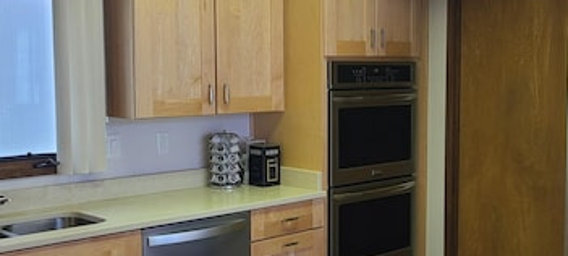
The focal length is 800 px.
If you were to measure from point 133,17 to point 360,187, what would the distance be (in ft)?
4.76

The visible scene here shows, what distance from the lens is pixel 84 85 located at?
11.7 ft

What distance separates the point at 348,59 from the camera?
406 cm

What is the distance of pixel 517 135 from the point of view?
13.6 feet

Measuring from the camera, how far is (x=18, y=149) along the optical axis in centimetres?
354

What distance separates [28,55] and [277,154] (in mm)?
1279

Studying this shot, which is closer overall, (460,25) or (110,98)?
(110,98)

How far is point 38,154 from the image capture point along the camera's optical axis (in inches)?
141

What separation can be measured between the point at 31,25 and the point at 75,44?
0.67ft

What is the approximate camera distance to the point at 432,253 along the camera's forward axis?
4627 mm

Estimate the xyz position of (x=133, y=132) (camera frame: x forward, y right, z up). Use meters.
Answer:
(3.88, -0.71, -0.02)

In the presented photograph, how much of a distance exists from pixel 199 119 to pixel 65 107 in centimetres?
78

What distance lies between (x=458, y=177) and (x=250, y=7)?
1.57 m

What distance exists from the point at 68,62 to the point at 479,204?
7.58 feet

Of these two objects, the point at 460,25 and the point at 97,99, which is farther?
the point at 460,25

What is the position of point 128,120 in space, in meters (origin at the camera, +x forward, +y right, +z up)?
(3.82, -0.72, 0.03)

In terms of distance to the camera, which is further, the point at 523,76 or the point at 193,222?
the point at 523,76

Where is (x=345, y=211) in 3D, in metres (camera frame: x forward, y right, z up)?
(4.07, 0.32, -0.43)

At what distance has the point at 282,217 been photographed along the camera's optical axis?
3.75m

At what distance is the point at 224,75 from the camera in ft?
12.5

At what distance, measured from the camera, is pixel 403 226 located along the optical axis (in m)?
4.45
